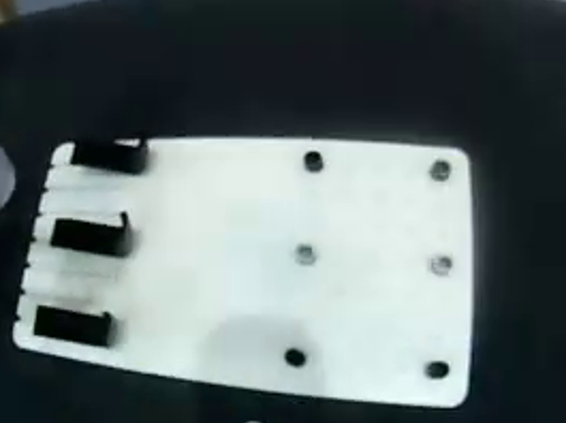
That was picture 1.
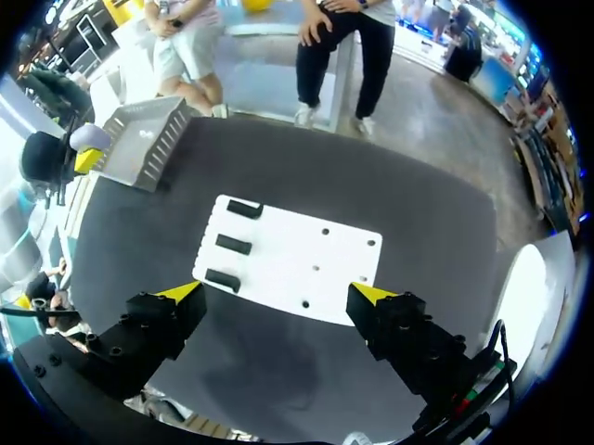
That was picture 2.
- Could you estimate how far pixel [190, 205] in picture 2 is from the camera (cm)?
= 34.6
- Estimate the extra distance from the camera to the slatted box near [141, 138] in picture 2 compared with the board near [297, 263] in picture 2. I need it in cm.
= 11.4
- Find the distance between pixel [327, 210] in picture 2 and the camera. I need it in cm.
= 32.6
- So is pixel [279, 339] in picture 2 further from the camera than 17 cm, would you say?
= yes
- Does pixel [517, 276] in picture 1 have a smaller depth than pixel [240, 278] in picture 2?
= yes
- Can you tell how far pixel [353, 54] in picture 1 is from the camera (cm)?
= 32.2
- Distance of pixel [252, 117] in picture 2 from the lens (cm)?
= 126.7
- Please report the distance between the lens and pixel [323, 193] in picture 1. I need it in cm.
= 27.9
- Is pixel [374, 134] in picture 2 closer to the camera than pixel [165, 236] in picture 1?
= no
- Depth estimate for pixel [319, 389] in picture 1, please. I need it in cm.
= 23.7
